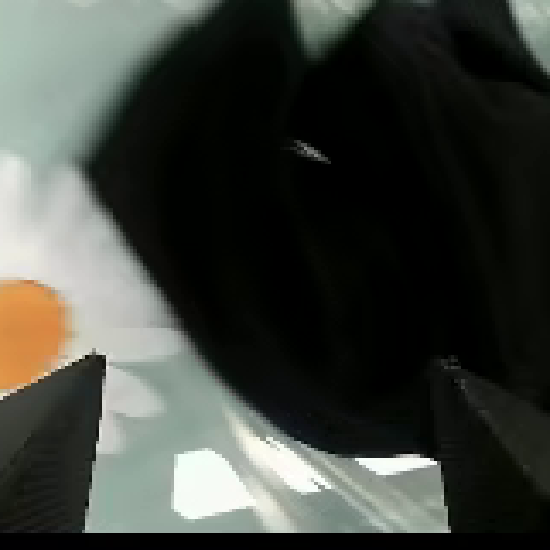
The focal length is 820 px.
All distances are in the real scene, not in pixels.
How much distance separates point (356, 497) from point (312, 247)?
0.116 meters

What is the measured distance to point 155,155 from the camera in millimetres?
278

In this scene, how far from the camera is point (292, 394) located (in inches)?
12.71

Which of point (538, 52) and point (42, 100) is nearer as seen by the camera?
point (42, 100)

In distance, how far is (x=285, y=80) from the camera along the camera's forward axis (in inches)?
11.61

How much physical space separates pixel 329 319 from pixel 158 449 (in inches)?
3.22

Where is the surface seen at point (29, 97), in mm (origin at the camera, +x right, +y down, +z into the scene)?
(-76, -55, 255)

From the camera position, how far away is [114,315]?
282 mm

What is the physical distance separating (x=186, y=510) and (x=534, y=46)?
23.8 cm

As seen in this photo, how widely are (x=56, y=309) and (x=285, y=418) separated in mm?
103

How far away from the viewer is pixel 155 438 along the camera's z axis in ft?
0.985

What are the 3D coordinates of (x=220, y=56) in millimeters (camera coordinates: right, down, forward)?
(-19, -75, 282)

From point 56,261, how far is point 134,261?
0.027 metres

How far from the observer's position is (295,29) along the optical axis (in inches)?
11.54

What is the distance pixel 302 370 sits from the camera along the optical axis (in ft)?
1.058

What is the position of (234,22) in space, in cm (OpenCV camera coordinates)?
(-1.4, -8.7, 28.1)

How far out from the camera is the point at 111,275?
0.279 meters

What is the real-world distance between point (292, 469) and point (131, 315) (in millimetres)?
99

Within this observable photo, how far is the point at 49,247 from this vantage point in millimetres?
267
